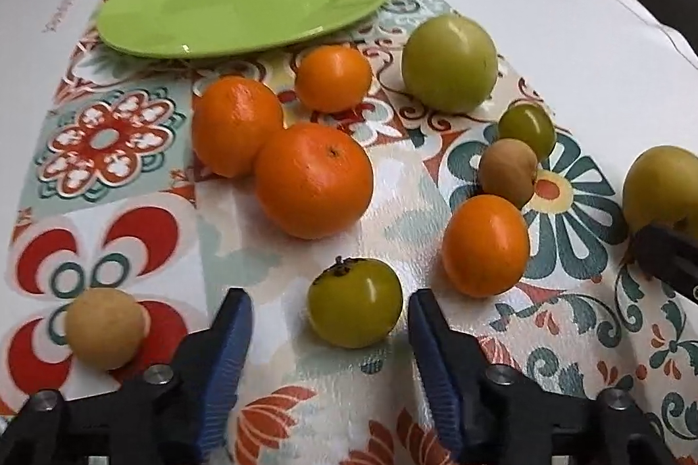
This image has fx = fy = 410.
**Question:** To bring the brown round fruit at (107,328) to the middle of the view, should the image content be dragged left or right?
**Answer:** right

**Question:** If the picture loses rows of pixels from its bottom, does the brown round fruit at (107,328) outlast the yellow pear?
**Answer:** no

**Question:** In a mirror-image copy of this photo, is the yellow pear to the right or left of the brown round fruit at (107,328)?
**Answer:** left

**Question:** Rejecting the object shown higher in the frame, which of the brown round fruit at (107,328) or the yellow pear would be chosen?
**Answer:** the brown round fruit

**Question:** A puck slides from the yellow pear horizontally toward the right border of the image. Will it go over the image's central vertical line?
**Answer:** no

